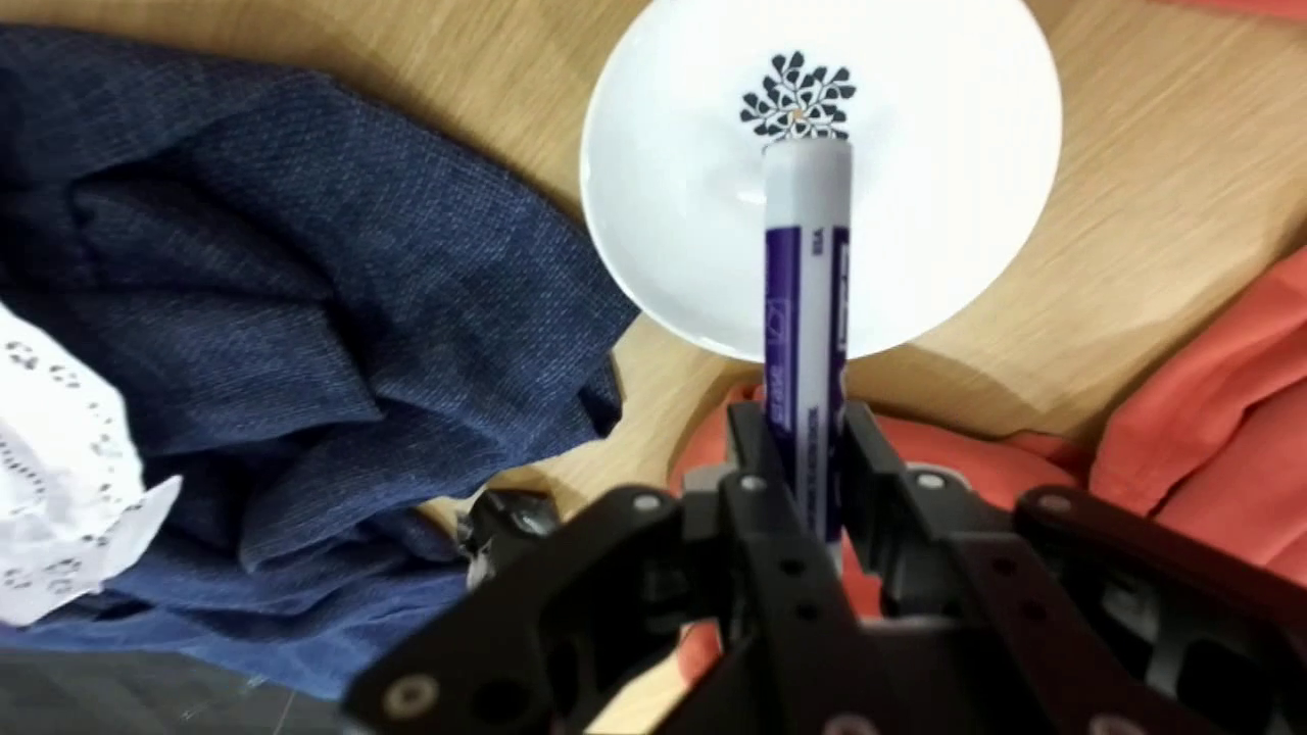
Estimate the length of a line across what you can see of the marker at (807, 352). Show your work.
Real size ≈ 1.6 cm
Endpoints: (765, 352), (846, 353)
Size in pixels = sqrt((846 - 765)^2 + (353 - 352)^2) = 81 px
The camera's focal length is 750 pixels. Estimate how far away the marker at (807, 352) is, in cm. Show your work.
Depth = focal length * real size / size in pixels = 750 * 1.6 / 81 = 14.8 cm
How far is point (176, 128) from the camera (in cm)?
27.0
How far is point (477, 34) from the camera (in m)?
0.27
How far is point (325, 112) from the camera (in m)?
0.28
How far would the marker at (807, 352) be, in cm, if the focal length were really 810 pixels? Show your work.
Depth = focal length * real size / size in pixels = 810 * 1.6 / 81 = 16.0 cm
